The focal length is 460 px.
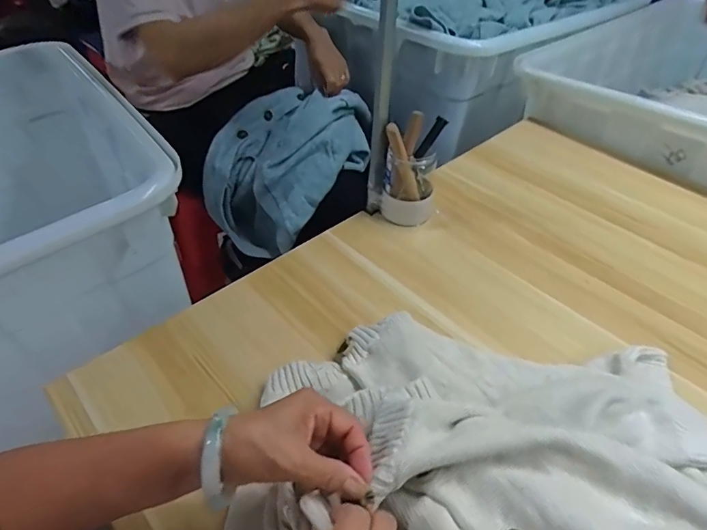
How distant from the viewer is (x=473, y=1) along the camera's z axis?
1156 millimetres

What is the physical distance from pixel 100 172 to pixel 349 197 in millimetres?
643

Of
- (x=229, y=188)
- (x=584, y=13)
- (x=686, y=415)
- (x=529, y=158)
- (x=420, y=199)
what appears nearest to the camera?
(x=686, y=415)

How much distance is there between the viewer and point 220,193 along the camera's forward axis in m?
1.035

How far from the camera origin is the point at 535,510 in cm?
34.7

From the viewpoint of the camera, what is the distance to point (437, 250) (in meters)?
0.710

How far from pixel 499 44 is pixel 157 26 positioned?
0.691 meters

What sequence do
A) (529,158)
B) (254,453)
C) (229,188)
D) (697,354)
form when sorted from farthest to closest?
(229,188), (529,158), (697,354), (254,453)

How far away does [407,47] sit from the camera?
1067mm

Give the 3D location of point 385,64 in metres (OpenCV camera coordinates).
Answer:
(0.041, -0.252, 0.574)

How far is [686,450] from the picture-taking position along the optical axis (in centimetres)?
41.3

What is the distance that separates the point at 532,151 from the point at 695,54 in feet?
3.223

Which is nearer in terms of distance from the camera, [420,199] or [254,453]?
[254,453]

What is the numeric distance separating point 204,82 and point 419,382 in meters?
0.795

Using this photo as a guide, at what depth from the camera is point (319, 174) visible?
102.9 centimetres

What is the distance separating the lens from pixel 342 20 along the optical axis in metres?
1.125

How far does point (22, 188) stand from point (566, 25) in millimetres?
1381

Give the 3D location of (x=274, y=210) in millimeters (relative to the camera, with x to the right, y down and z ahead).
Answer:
(-183, -126, 1059)

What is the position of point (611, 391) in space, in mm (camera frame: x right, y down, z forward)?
(251, 122, 444)

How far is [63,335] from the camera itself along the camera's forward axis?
2.289 feet

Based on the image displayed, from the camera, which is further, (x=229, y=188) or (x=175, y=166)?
(x=229, y=188)

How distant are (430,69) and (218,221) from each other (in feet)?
1.992

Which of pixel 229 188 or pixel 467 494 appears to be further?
pixel 229 188
